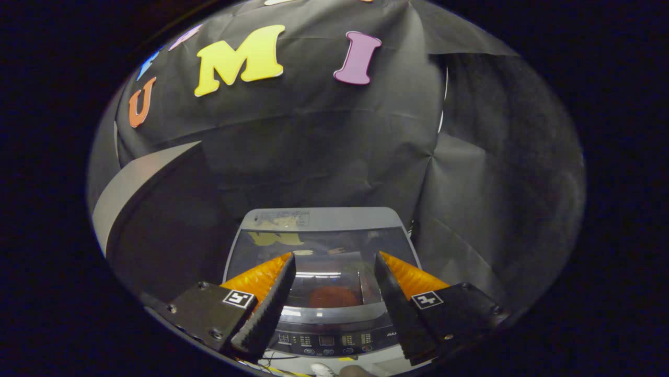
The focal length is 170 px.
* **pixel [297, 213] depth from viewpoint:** 41 centimetres
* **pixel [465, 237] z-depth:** 53 centimetres
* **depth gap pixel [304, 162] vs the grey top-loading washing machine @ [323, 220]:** 15 centimetres
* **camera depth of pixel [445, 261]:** 62 centimetres
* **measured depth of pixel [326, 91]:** 40 centimetres
